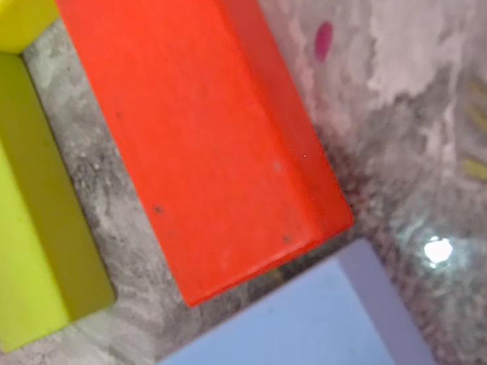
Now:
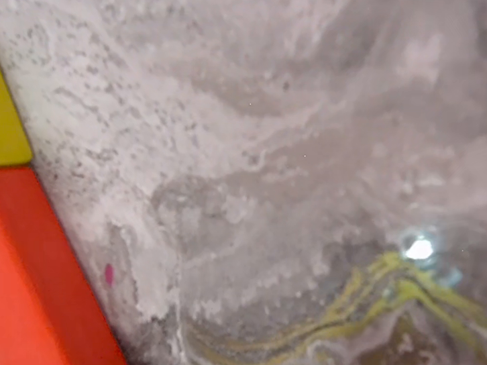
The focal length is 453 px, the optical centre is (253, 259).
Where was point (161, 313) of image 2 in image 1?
[419, 84]
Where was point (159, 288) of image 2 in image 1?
[422, 42]
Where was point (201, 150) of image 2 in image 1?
out of view
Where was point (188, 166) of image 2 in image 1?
out of view
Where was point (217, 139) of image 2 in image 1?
out of view
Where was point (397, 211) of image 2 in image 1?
out of view
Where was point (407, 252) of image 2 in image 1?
out of view
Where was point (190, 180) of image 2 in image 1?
out of view
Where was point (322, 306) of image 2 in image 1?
out of view
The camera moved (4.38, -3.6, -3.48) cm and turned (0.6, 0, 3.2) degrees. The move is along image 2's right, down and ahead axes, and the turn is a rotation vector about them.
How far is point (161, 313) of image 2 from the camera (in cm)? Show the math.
Same point in image 1: (419, 84)
Lens distortion: small, but non-square pixels can throw off triangulation
Depth by eye ≈ 10.2 cm
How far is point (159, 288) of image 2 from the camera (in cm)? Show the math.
Same point in image 1: (422, 42)
Lens distortion: small, but non-square pixels can throw off triangulation
Depth by eye ≈ 10.0 cm
